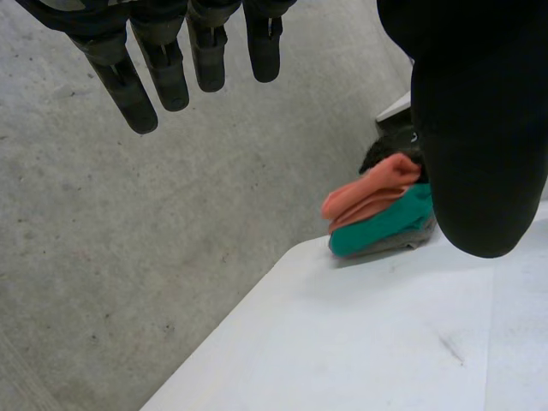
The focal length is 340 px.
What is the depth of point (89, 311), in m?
0.576
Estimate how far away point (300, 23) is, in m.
1.399
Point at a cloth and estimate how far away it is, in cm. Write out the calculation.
Location: (362, 199)
Edge pixels: (330, 219), (416, 164)
Size in the image = √((416 − 330)² + (219 − 164)²) = 102 px
True size ≈ 19.1 cm
Depth = focal length × true size / size in the image = 340 × 19.1 / 102 = 63.7 cm
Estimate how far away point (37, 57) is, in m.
0.626
